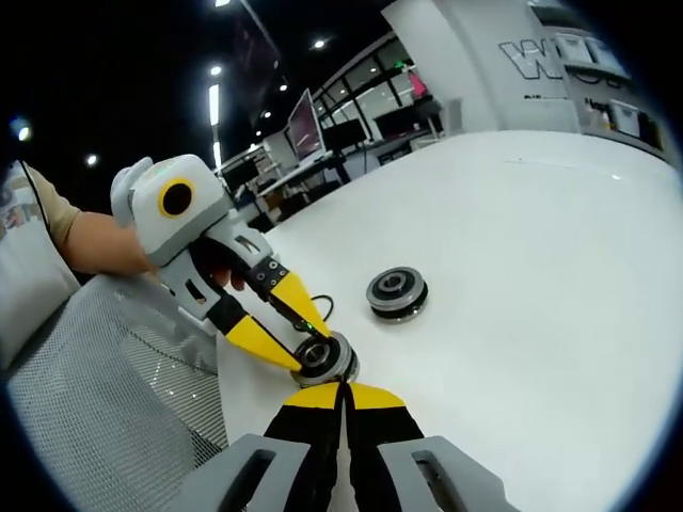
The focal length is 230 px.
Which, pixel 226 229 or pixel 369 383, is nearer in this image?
pixel 369 383

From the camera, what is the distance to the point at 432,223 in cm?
24.4

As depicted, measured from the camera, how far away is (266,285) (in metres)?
0.141

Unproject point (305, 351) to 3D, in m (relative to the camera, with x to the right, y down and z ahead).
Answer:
(-0.024, 0.051, 0.137)

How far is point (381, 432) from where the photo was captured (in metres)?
0.060

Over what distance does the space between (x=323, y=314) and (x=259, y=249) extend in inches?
3.11

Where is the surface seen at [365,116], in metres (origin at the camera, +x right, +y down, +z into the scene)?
(0.362, -2.599, 3.140)

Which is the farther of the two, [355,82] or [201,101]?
[355,82]

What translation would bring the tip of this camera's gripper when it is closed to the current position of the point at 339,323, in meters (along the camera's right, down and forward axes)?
(-0.007, -0.021, 0.049)

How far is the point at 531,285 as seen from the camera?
0.116 meters

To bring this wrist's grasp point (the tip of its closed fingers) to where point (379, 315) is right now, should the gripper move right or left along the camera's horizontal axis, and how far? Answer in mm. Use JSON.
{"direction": "right", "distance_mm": 21}

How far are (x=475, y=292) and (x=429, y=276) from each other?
0.144ft

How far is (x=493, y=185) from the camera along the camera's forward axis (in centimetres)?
26.5

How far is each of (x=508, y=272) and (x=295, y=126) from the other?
91.9 cm

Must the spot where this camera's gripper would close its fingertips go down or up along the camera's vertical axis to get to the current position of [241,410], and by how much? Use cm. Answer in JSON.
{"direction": "down", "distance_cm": 4.2}

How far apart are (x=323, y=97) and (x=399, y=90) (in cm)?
159.4

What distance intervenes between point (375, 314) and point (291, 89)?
14.001ft

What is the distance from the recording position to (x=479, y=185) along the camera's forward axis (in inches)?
11.19

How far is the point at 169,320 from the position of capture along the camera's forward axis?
0.245 m

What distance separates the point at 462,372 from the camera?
9.9 centimetres

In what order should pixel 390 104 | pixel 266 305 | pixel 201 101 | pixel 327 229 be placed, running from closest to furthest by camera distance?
pixel 266 305 < pixel 327 229 < pixel 201 101 < pixel 390 104

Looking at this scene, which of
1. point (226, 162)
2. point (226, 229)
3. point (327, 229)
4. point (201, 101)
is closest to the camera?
point (226, 229)

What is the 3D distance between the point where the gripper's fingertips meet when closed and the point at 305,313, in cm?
4.7

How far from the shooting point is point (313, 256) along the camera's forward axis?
0.309 metres

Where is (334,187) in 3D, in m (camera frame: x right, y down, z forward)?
(-0.098, -0.882, 2.248)

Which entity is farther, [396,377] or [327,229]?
[327,229]
